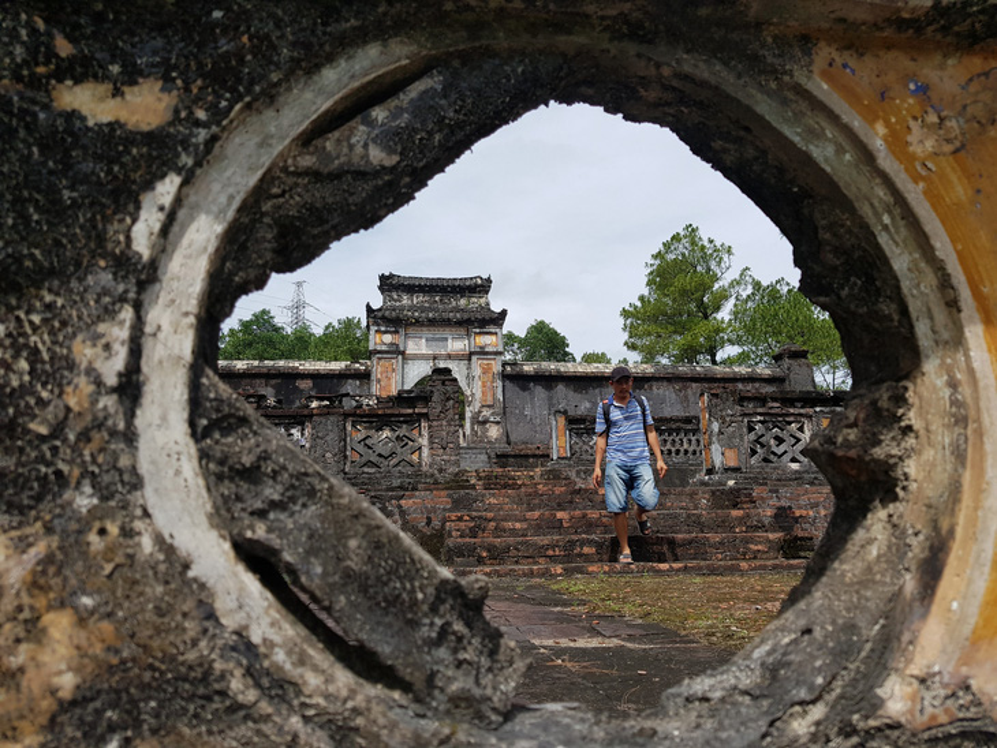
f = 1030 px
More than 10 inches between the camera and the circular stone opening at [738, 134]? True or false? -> True
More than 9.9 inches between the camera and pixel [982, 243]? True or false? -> True
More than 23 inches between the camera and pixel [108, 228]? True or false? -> False
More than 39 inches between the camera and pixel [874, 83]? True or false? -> False
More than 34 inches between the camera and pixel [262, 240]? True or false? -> False
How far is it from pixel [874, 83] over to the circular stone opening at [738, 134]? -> 6.8 centimetres
